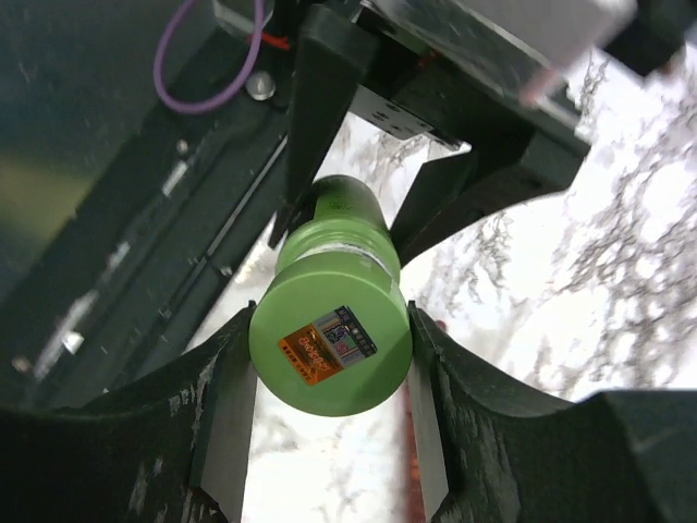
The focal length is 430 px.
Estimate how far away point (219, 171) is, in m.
0.420
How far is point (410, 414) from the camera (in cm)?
39.2
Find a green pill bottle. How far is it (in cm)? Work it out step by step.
Position in the image: (330, 335)
Edges: (276, 272), (410, 329)
Apparent size = √((410 − 276)² + (329 − 272)²) = 146 px
Actual size ≈ 4.4 cm
Depth = focal length × actual size ÷ apparent size = 430 × 4.4 ÷ 146 = 13.0 cm
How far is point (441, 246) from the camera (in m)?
0.428
